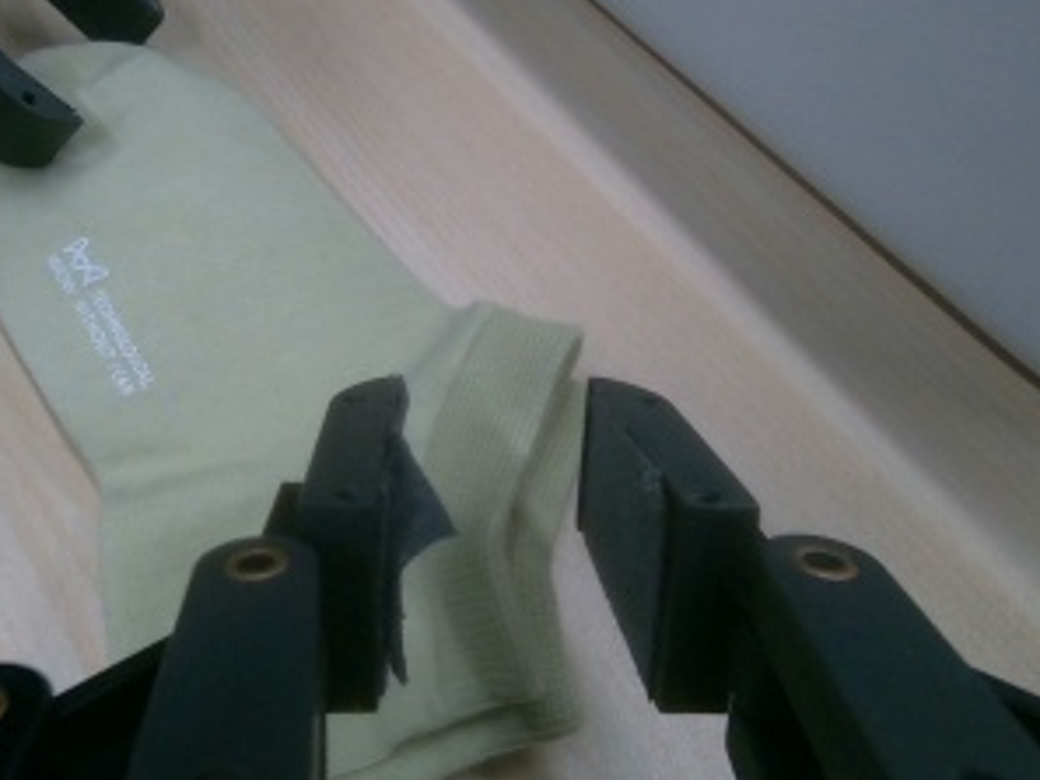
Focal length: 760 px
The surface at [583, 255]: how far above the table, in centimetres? 0.0
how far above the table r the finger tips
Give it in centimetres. 3.5
